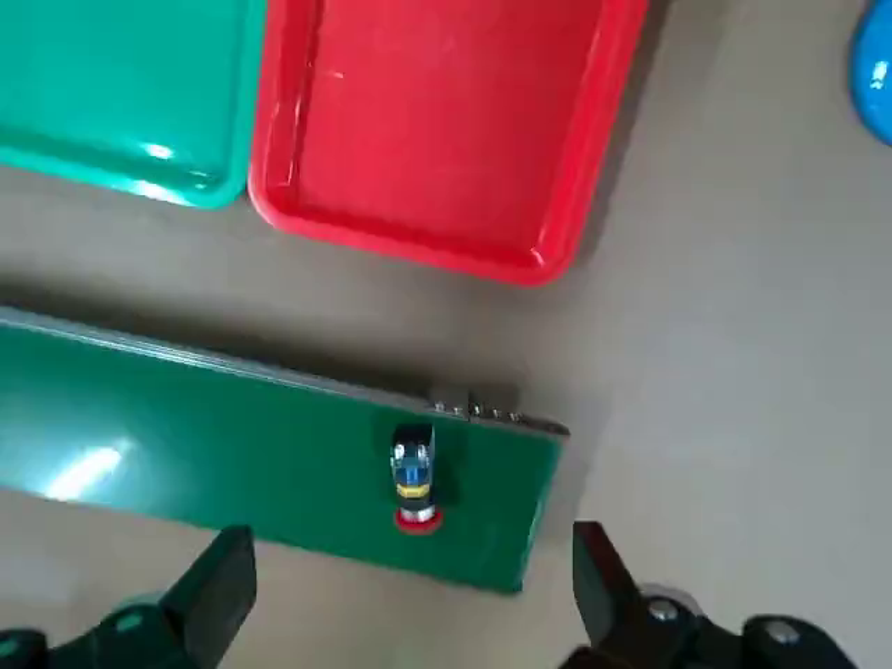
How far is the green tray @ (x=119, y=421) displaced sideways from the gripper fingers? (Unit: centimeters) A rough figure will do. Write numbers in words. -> left twenty-seven centimetres
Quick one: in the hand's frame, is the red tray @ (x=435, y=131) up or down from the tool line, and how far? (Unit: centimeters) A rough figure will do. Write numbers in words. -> up nineteen centimetres
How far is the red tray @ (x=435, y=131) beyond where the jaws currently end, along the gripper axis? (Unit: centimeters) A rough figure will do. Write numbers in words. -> thirty centimetres
